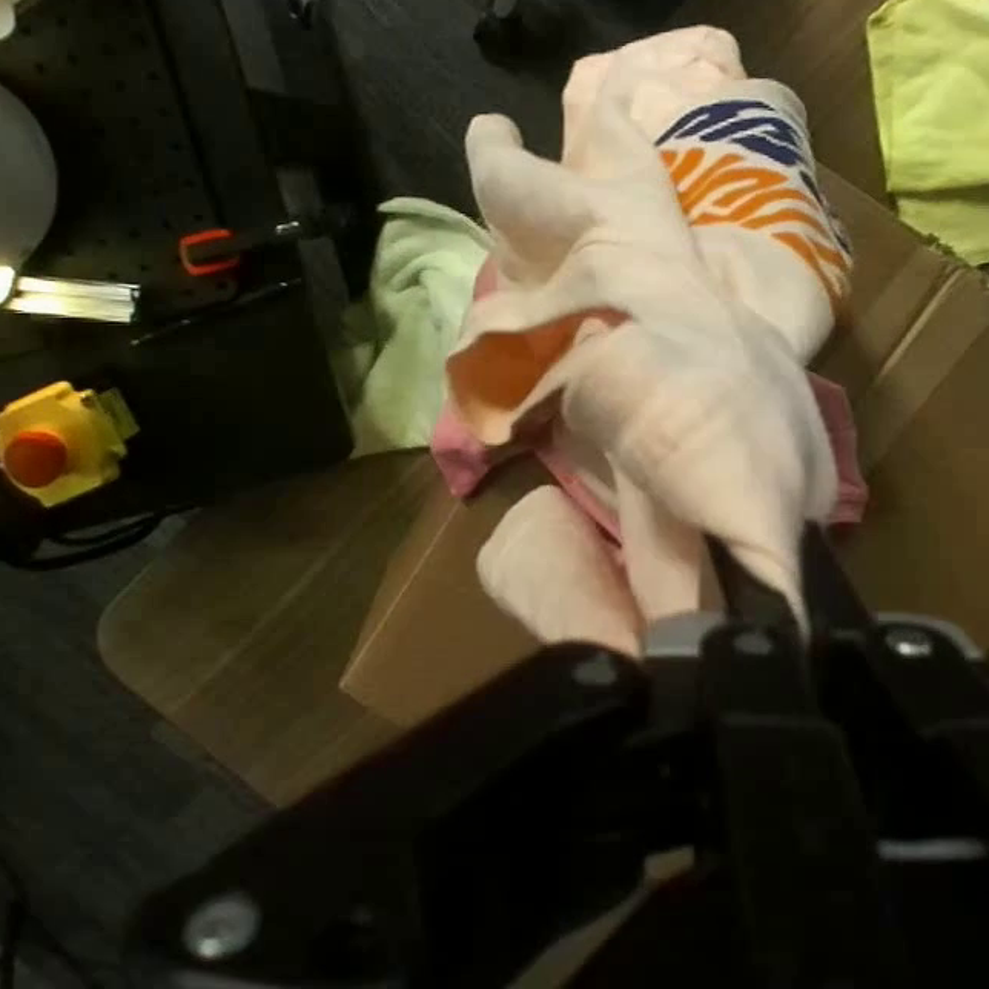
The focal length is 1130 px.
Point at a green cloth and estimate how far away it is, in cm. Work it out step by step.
Position in the image: (398, 326)
Endpoints: (364, 456), (440, 204)
Size in the image = sqrt((440 - 364)^2 + (456 - 204)^2) = 263 px
Real size: about 22.4 cm
Depth = focal length * real size / size in the image = 1130 * 22.4 / 263 = 96.2 cm
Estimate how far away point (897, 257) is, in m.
0.69
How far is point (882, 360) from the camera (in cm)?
70.3
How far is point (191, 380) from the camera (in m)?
0.86
